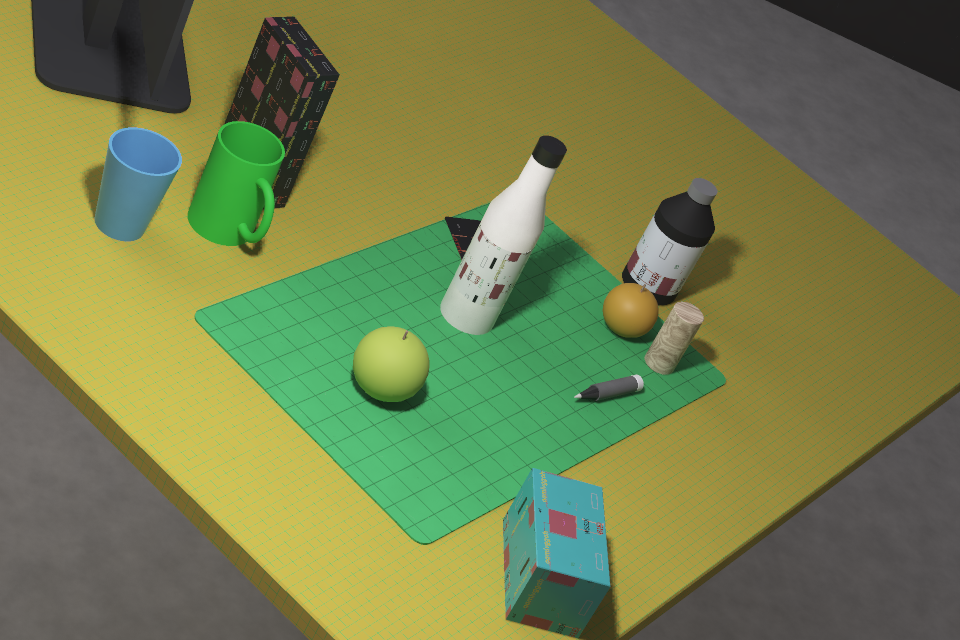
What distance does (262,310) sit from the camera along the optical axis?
2042 mm

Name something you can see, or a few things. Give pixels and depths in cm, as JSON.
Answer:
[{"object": "bottle", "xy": [502, 244], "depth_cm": 206.8}, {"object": "marker", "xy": [612, 388], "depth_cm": 213.7}]

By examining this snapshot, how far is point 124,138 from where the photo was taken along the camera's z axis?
2.024 metres

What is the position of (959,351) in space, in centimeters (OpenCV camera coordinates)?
(57.7, 3.8, 248.4)

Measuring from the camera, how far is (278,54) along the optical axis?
2.094 meters

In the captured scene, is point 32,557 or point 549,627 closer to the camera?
point 549,627

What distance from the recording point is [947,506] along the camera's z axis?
3.865 metres

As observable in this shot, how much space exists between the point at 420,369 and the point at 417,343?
2.6 centimetres

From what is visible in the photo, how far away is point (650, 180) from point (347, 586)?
0.866 meters

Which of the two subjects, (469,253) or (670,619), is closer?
(469,253)

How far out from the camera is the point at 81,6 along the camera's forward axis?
7.549 feet

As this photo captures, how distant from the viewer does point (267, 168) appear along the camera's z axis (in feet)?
6.709

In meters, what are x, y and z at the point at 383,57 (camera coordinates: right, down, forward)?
(-0.116, -0.315, 2.482)

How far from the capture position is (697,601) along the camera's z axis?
11.160ft

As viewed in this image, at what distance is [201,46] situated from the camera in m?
2.351

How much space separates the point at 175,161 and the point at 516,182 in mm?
337

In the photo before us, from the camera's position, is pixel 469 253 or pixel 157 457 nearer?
pixel 157 457

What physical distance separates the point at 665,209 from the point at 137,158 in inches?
22.99
